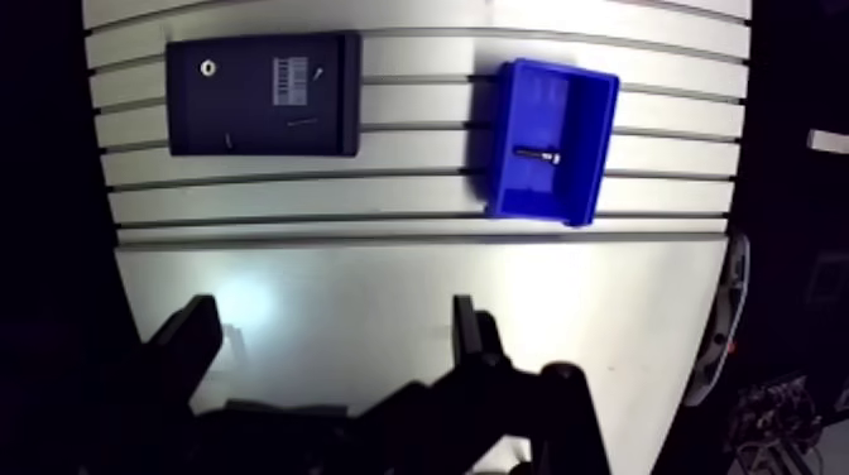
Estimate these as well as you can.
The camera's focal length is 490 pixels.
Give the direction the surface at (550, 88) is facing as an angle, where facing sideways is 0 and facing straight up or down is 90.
roughly 88 degrees
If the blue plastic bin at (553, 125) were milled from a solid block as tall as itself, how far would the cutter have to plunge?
roughly 72 mm
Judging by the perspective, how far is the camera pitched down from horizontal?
roughly 69 degrees
